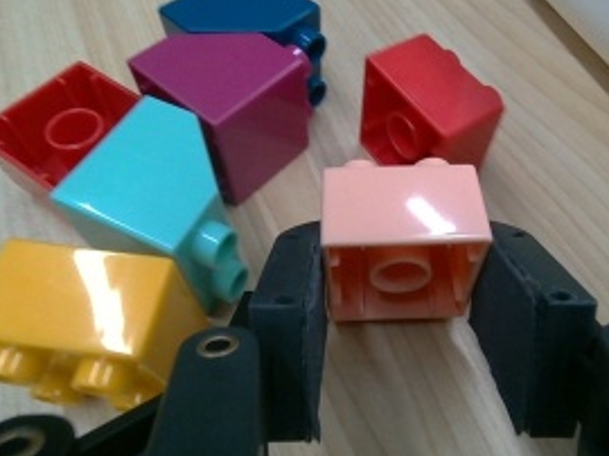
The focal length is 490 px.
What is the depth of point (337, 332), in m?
0.109
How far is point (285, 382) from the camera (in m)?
0.071
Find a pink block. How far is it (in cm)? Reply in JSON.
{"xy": [402, 244], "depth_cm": 7.8}
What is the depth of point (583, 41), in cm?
17.6
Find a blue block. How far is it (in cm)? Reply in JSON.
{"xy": [251, 7], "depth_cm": 12.8}
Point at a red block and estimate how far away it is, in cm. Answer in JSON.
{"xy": [425, 95], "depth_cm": 11.3}
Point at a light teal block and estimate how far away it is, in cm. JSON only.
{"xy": [149, 186], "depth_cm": 9.7}
